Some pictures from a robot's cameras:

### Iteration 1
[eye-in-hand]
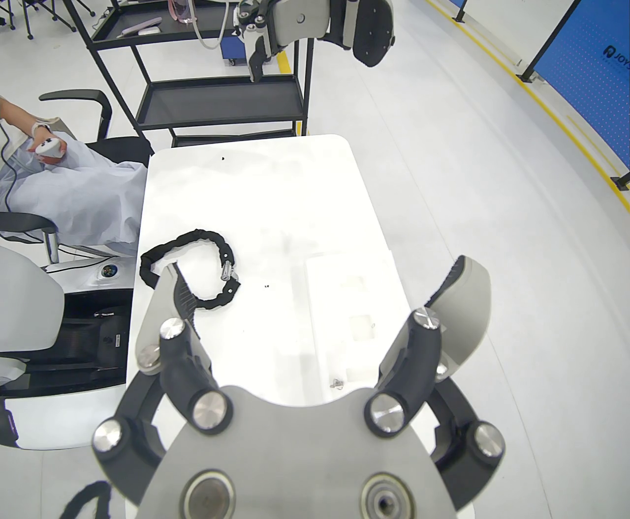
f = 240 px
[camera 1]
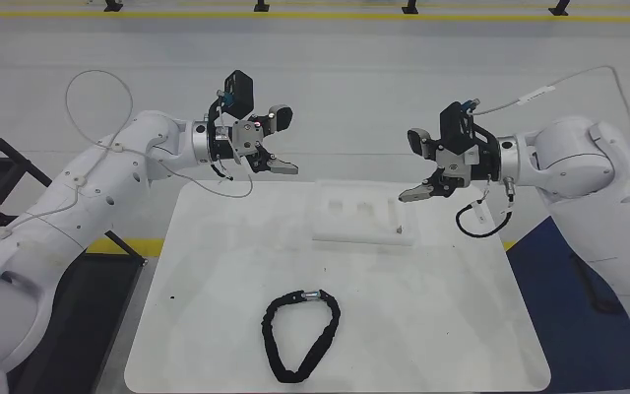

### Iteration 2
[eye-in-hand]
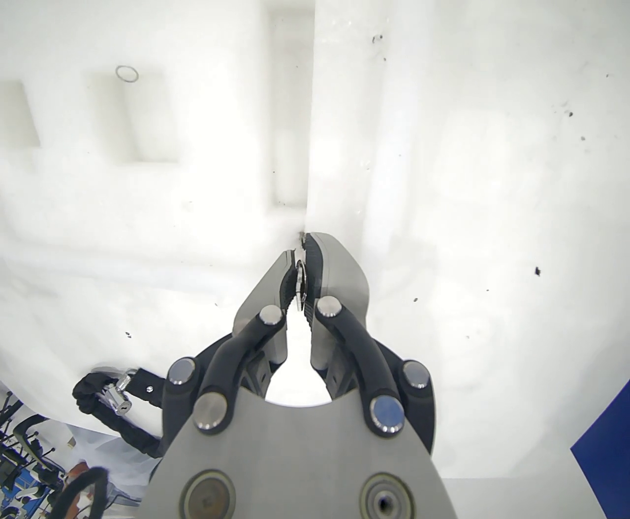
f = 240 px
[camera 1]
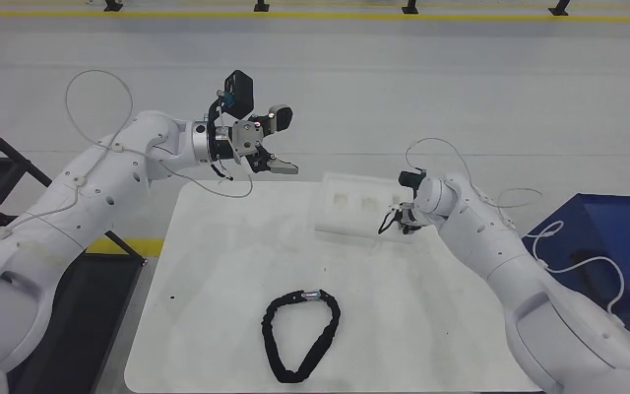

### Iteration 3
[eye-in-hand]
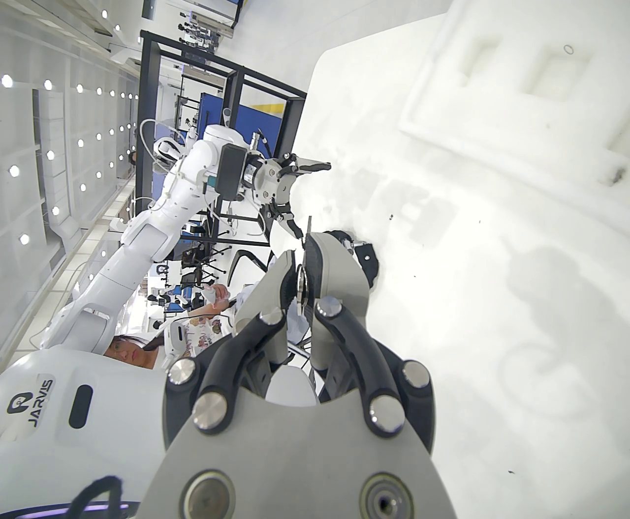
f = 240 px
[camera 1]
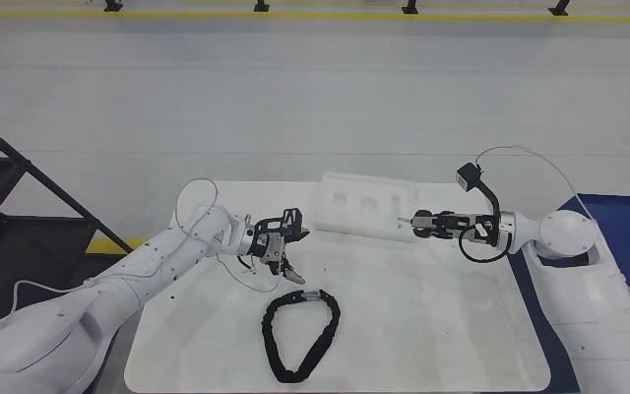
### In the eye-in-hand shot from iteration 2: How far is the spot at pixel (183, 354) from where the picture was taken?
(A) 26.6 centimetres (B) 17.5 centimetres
(A)

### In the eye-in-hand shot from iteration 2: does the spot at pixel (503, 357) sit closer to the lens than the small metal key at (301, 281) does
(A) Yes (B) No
(B)

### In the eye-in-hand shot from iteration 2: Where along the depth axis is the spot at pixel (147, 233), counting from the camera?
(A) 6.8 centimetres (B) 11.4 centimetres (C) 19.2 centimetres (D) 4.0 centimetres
(C)

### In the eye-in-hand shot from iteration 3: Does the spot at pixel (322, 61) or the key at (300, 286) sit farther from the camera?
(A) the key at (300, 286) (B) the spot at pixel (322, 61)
(B)

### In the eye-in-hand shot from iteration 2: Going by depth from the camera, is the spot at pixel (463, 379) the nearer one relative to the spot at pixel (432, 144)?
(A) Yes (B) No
(B)

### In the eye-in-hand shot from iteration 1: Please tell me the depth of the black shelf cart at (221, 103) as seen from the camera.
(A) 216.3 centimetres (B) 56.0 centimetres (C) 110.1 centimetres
(C)

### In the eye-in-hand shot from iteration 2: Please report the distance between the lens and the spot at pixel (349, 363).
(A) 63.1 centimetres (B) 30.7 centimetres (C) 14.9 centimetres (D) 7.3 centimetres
(D)

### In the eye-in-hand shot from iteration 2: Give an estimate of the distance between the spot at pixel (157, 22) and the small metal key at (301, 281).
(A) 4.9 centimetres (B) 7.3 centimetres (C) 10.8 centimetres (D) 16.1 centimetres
(D)

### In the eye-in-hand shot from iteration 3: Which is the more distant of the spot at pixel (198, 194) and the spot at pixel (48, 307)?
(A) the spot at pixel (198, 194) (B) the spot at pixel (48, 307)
(B)

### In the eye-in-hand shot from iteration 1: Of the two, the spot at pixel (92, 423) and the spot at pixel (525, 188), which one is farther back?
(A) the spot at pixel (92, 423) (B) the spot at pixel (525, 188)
(B)

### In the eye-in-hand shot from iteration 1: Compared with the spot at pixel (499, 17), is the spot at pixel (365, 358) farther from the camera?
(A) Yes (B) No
(B)

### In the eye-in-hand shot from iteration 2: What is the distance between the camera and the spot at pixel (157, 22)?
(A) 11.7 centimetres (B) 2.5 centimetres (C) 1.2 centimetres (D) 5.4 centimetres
(A)

